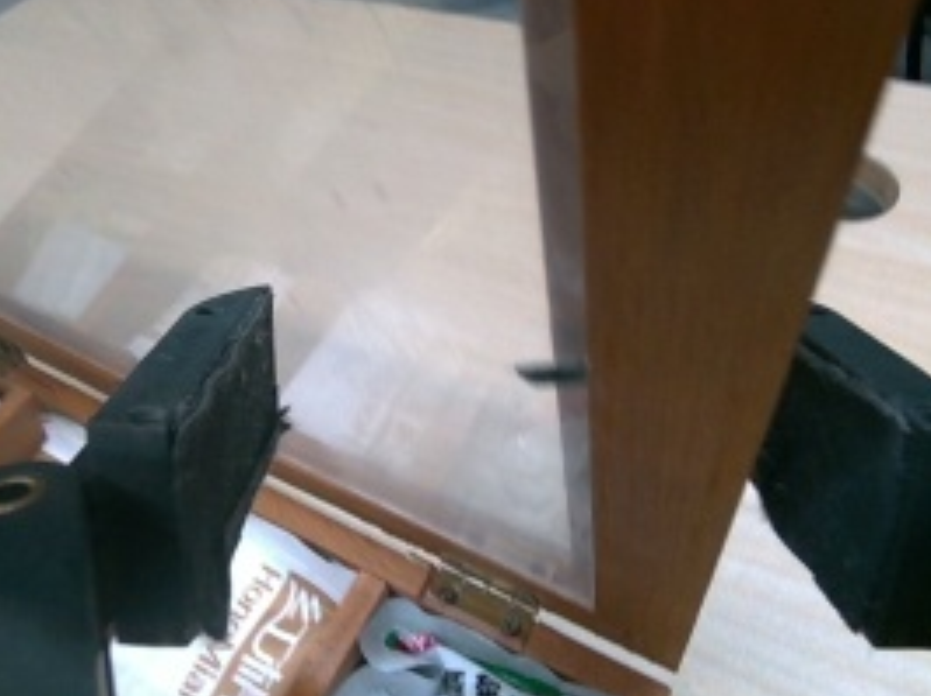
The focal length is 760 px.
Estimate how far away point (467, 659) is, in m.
0.165
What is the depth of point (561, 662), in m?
0.157
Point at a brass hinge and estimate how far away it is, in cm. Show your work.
Location: (467, 596)
Edges: (433, 578), (534, 626)
Size in the image = √((534 − 433)² + (626 − 578)²) = 112 px
True size ≈ 2.4 cm
Depth = focal length × true size ÷ size in the image = 760 × 2.4 ÷ 112 = 16.3 cm
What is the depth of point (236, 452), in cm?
7.9
